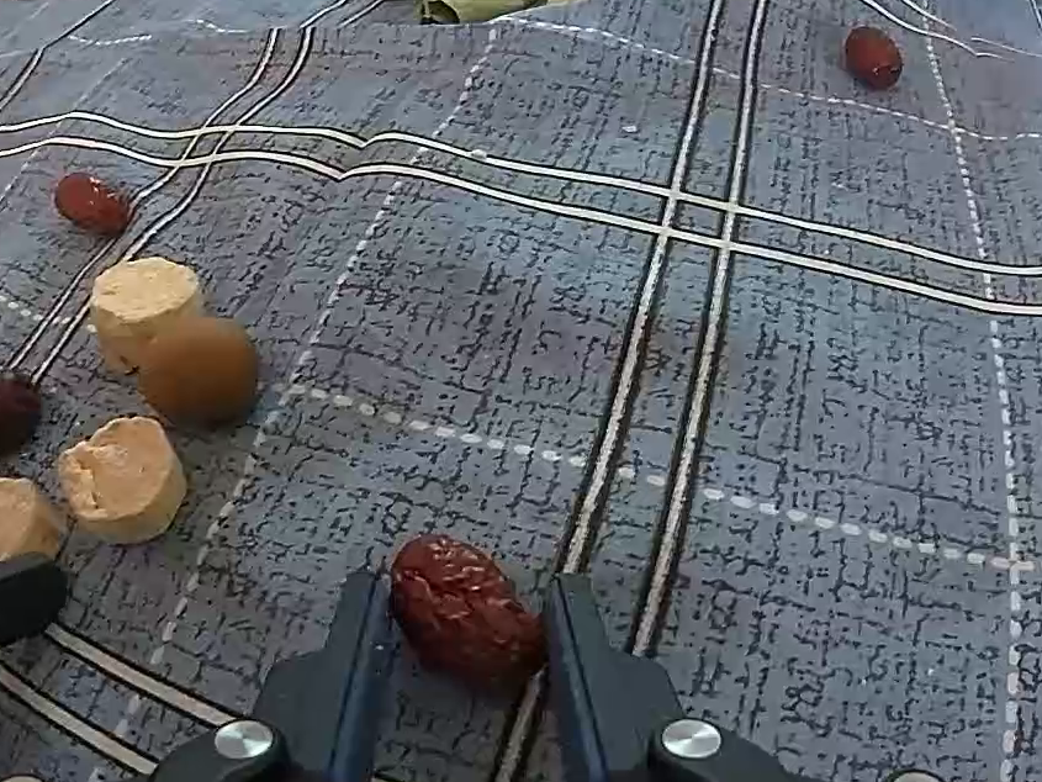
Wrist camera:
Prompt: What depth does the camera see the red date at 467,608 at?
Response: It's roughly 4.5 inches from the lens.

